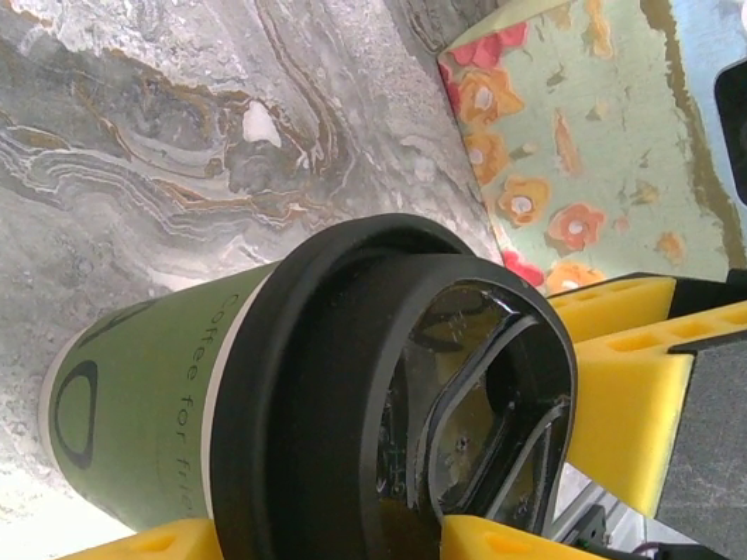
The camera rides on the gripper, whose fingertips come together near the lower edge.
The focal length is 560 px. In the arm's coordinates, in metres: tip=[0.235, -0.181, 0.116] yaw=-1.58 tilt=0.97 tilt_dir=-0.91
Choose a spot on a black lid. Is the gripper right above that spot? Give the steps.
Black lid: at (426, 425)
Going straight down, the gripper lands at: (327, 547)
Offset right in the picture: about 0.013 m
Offset up in the picture: about 0.020 m
Picture right, in the arm's axes = (cos(yaw), sin(yaw)) = (cos(-1.58), sin(-1.58)) = (-0.009, -1.000)
Picture up, in the arm's axes = (-sin(yaw), cos(yaw)) = (1.000, -0.009)
Move = offset right * picture right + offset up * picture up = 0.013 * (-0.009, -1.000) + 0.020 * (1.000, -0.009) = (0.020, -0.013) m
Goal = tip + move = (0.235, -0.181) + (0.020, -0.013) = (0.255, -0.194) m
Length of the move = sqrt(0.020^2 + (-0.013)^2) = 0.024 m
Lined up (within 0.02 m)? 0.024 >= 0.02, so no
